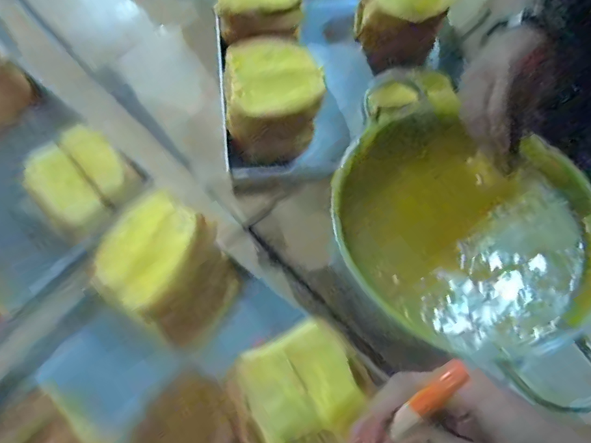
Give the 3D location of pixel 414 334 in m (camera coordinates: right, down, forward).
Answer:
(0.117, 0.112, 0.437)

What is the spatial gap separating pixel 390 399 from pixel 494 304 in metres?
0.25

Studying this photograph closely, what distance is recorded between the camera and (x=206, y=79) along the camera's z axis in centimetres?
77.7

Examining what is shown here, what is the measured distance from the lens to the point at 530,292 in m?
0.48

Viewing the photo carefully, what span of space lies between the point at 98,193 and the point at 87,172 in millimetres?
40

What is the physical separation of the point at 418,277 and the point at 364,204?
0.10 meters

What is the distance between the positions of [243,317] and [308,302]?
99mm

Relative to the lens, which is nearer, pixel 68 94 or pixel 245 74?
pixel 245 74

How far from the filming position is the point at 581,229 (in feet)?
1.66

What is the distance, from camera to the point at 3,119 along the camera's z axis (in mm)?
679

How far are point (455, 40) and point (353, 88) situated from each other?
0.21m

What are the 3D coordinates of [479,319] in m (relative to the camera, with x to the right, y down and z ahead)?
(0.192, 0.103, 0.467)

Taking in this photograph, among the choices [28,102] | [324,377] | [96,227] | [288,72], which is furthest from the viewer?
[28,102]

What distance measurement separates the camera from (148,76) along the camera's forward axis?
79.3 cm

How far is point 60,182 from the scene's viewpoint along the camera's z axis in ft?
1.86

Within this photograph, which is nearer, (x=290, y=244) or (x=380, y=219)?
(x=380, y=219)

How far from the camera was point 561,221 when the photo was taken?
0.51 meters

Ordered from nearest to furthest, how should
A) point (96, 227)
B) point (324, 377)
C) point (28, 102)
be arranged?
point (324, 377), point (96, 227), point (28, 102)

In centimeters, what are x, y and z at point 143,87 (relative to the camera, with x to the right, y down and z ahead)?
(-28.0, -24.6, 78.3)

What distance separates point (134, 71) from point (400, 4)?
48.3cm

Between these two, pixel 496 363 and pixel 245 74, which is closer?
pixel 496 363

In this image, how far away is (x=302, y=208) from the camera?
2.142ft

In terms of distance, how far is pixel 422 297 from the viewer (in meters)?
0.47
